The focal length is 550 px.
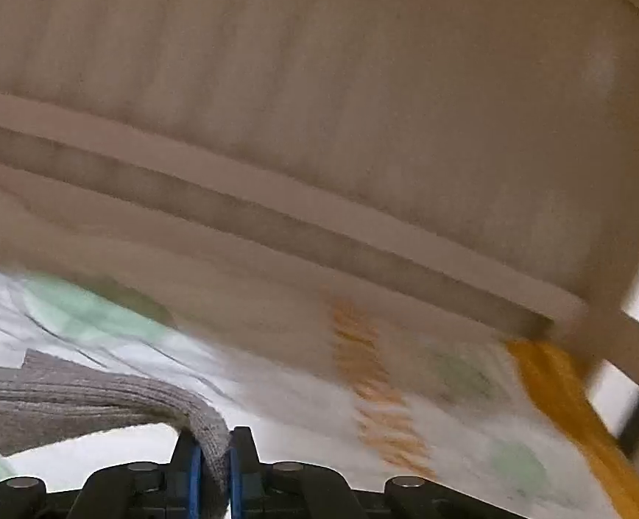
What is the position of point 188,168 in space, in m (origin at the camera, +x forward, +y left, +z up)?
(0.990, 0.239, 0.171)

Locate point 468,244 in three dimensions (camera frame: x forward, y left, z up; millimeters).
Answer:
(1144, -320, 36)

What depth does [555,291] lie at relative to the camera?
44.94 inches

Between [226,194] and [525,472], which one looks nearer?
[525,472]

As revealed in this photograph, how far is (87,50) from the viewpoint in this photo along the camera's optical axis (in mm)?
941

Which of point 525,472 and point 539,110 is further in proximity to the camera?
point 539,110

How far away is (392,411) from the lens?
0.755 metres

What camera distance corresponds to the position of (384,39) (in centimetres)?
102.6

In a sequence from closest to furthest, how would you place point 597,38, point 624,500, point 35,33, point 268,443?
point 268,443 → point 624,500 → point 35,33 → point 597,38

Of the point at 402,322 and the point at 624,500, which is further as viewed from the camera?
the point at 402,322

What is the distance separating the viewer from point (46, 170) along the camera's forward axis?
0.971 metres

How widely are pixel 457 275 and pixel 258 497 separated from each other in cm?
105.9

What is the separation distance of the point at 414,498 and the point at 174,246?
92.5 cm

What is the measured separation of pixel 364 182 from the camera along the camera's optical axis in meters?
1.085

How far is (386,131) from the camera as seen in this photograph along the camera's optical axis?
106.8 cm

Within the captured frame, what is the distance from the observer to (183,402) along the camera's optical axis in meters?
0.118

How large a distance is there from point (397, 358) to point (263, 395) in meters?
0.347

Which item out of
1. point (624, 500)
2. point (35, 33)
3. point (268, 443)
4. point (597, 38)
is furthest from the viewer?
point (597, 38)

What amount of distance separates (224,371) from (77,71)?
2.216 feet

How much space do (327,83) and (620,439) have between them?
0.910 meters

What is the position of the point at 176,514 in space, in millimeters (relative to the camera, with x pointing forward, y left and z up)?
(87, 24, -45)

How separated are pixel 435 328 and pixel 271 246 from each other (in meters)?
0.366

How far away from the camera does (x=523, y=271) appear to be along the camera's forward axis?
3.841 ft
